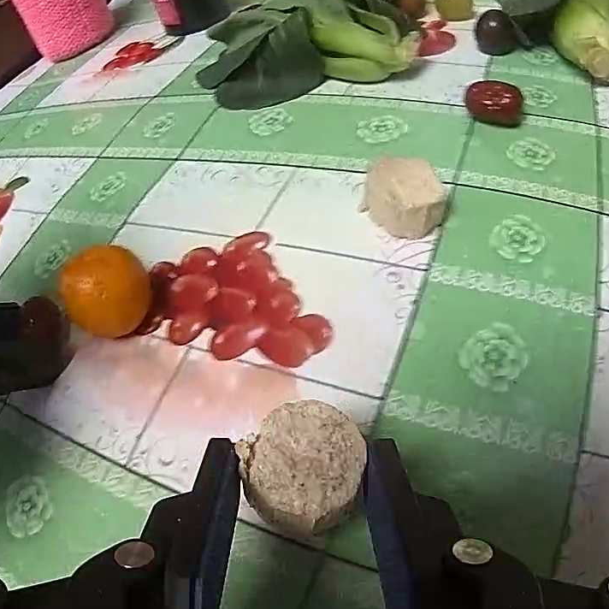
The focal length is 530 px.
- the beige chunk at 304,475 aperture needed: 3.0 cm
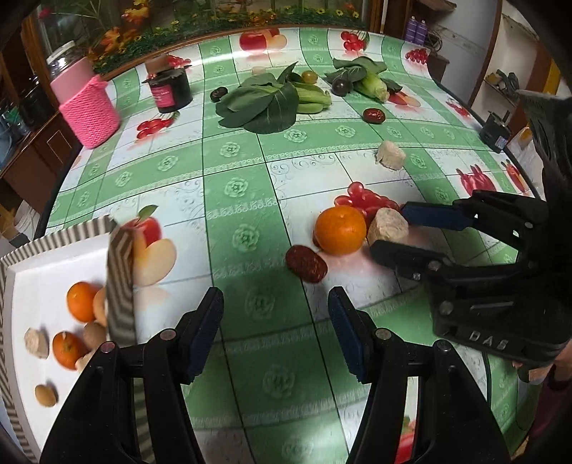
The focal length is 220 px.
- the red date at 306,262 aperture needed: 1.9 cm
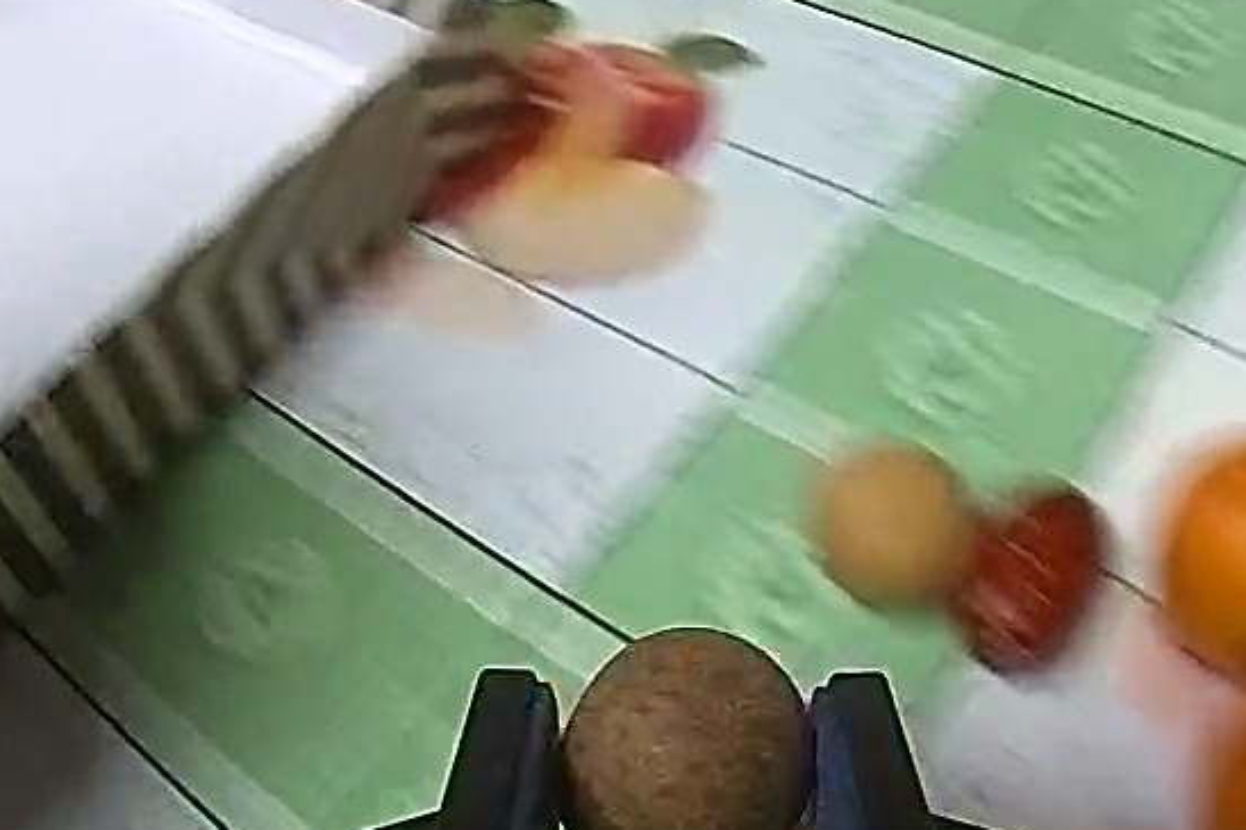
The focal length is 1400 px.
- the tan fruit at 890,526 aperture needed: 2.4 cm
